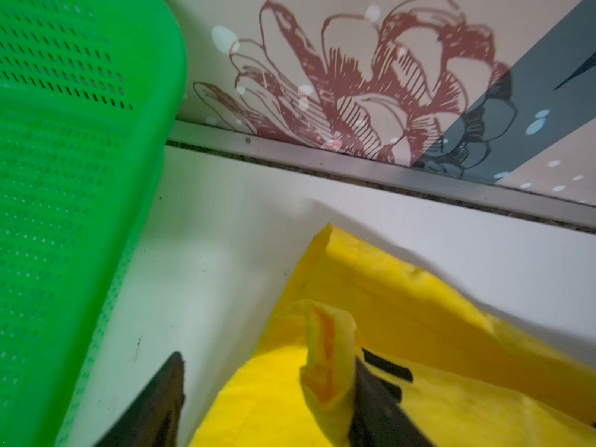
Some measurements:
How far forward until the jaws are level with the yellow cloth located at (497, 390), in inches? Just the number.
1.4
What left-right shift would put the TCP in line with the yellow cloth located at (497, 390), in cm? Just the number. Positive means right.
15.3
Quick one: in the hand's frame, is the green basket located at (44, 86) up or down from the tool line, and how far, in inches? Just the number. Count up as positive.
3.4
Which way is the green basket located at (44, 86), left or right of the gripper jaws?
left
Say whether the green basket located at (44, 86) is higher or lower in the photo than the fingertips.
higher
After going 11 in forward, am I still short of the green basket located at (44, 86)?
no
